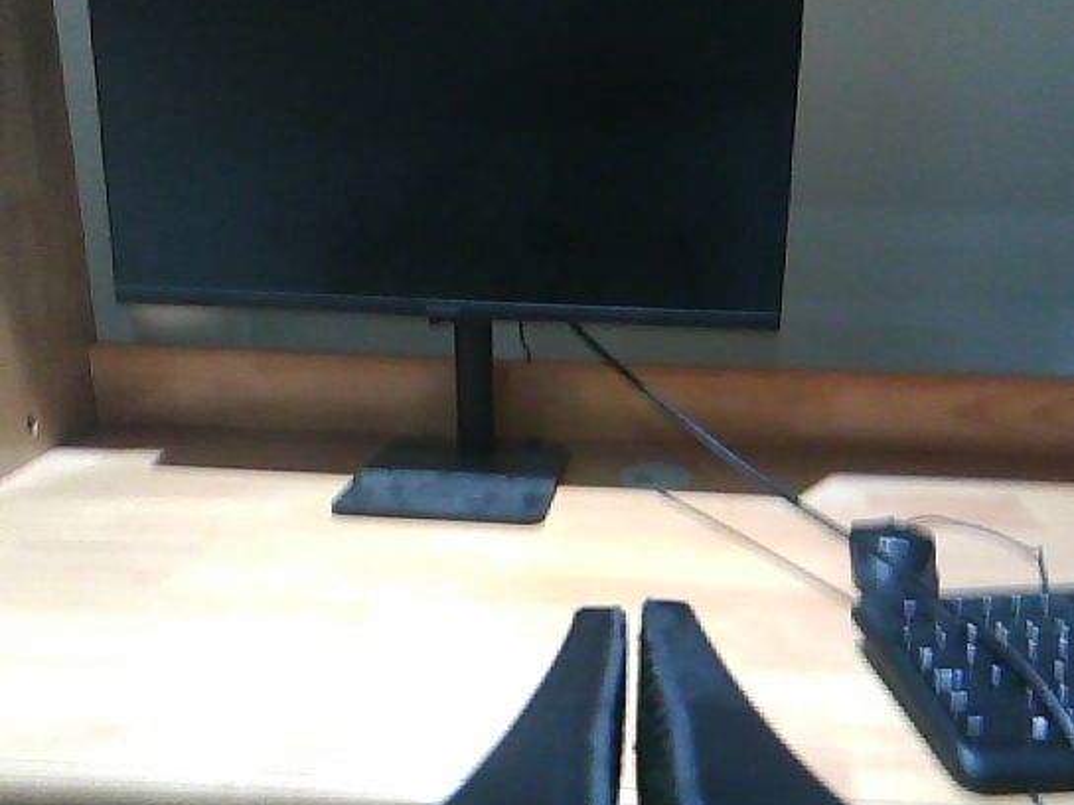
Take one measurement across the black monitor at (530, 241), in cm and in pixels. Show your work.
Actual size ≈ 54.9 cm
Edges: (113, 241), (784, 241)
Apparent size = 784 - 113 = 671 px
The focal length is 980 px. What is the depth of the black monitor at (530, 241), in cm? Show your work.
Distance from the camera = focal length · actual size / apparent size = 980 · 54.9 / 671 = 80.2 cm
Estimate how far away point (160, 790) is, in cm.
48.0
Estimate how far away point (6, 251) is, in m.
0.867
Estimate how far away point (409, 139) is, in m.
0.750
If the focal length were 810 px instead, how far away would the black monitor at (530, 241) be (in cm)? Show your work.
Distance from the camera = focal length · actual size / apparent size = 810 · 54.9 / 671 = 66.3 cm
